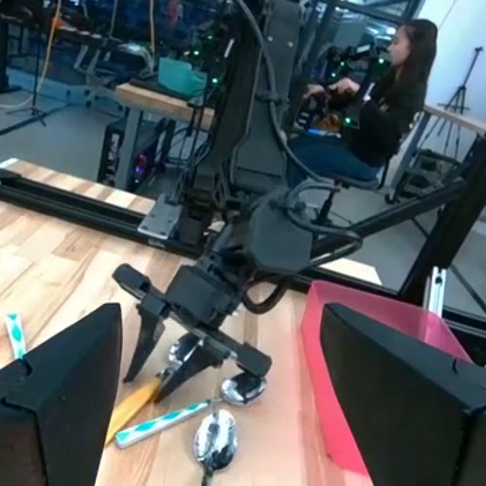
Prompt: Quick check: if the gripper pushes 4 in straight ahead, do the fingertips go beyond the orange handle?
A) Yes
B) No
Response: B)

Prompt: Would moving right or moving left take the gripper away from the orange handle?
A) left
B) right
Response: B)

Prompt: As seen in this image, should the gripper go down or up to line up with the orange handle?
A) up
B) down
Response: B)

